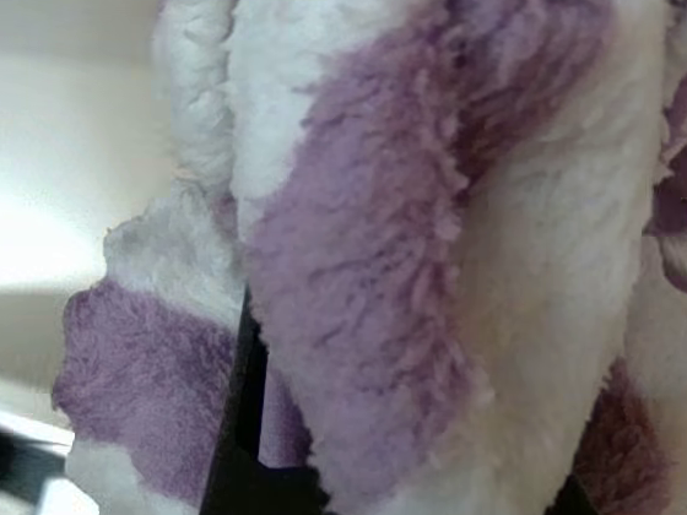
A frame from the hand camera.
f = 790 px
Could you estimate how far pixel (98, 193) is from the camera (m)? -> The picture puts pixel (98, 193) at a depth of 0.554 meters.
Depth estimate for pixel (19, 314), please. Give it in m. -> Pixel (19, 314) sits 0.566 meters from the camera.
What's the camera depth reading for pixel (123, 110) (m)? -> Looking through the camera, pixel (123, 110) is about 0.533 meters away.
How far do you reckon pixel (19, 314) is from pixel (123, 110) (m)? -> The actual distance between pixel (19, 314) and pixel (123, 110) is close to 0.170 meters.
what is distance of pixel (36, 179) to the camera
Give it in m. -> Pixel (36, 179) appears at a camera distance of 0.561 meters.
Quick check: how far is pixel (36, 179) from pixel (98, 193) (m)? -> Measured in 3D, the distance from pixel (36, 179) to pixel (98, 193) is 0.051 meters.
